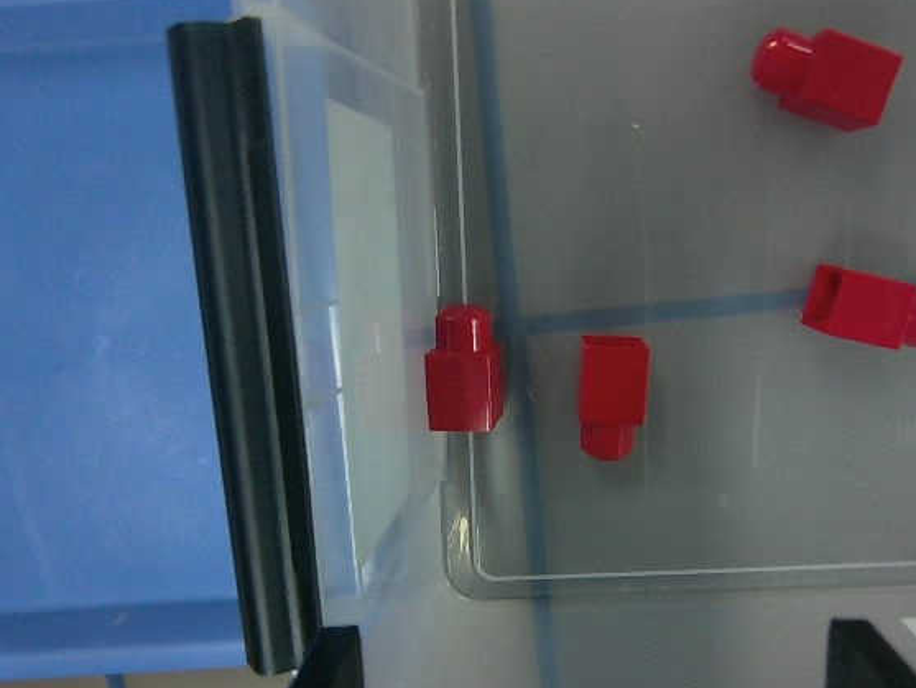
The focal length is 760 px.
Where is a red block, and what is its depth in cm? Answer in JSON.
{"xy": [831, 78], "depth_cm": 33.1}
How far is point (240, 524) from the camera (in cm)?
21.2
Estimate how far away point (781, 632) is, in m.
0.420
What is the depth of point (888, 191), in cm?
37.2
